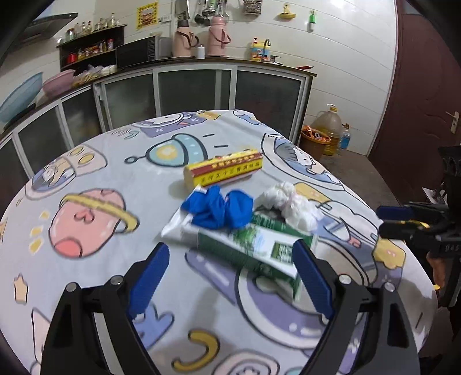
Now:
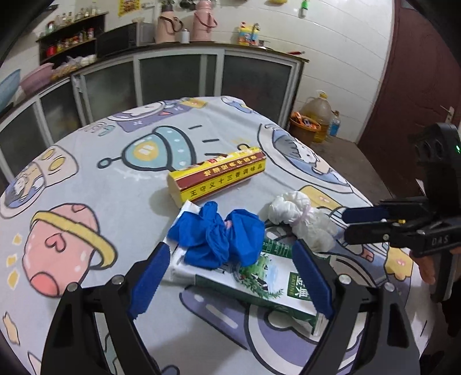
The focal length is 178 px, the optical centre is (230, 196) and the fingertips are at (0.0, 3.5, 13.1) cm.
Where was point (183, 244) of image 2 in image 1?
[192, 211]
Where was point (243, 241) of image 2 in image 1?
[235, 209]
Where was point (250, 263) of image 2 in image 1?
[241, 225]
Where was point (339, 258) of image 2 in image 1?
[324, 240]
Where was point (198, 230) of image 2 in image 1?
[204, 202]
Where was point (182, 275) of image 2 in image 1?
[189, 232]
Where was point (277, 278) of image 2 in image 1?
[263, 244]
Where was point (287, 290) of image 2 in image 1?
[271, 253]
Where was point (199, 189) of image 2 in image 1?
[207, 177]
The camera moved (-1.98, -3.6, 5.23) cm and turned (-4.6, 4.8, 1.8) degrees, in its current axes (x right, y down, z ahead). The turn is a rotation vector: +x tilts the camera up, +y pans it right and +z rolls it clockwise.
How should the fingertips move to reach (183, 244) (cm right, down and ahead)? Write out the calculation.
Same point in image 1: (192, 211)
Lens distortion: small
With the camera's turn undone = (192, 211) rotated by (4.6, -4.8, -1.8) degrees = (177, 198)
Shift in y = 198 - 244 = -46 px
Pixels from centre = 198 - 196 = 2 px
Depth = (focal length * move down - pixels from centre * move ahead) / shift = (178 * (-3.6) - 2 * 5.23) / (-46) = (-640.8 - 10.46) / (-46) = -651.26 / (-46) = 14.2 cm
Right of the camera ≈ -3.9 cm
Down from the camera ≈ 4.0 cm
Offset = (right, down, depth) - fingertips = (-3.9, 4.0, 14.2) - (0.0, 3.5, 13.1) = (-3.9, 0.5, 1.1) cm
Is that point where the fingertips would close? maybe
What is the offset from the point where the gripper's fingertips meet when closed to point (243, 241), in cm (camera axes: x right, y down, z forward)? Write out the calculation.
Same point in image 1: (235, 209)
Lens distortion: small
With the camera's turn undone = (235, 209) rotated by (4.6, -4.8, -1.8) degrees = (220, 195)
Shift in y = 195 - 241 = -46 px
Pixels from centre = 195 - 196 = -1 px
Depth = (focal length * move down - pixels from centre * move ahead) / shift = (178 * (-3.6) - (-1) * 5.23) / (-46) = (-640.8 - (-5.23)) / (-46) = -635.57 / (-46) = 13.8 cm
Right of the camera = (x - centre x) * depth / focal length = (243 - 230) * 13.8 / 178 = 1.0 cm
Down from the camera = (y - centre y) * depth / focal length = (241 - 196) * 13.8 / 178 = 3.5 cm
Offset = (right, down, depth) - fingertips = (1.0, 3.5, 13.8) - (0.0, 3.5, 13.1) = (1.0, 0.0, 0.7) cm
Is that point where the fingertips would close? maybe
